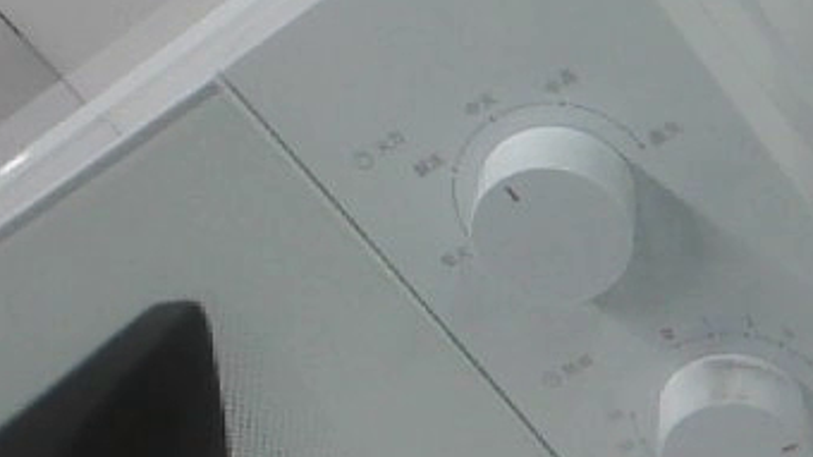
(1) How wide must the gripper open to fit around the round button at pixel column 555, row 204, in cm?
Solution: 3.4
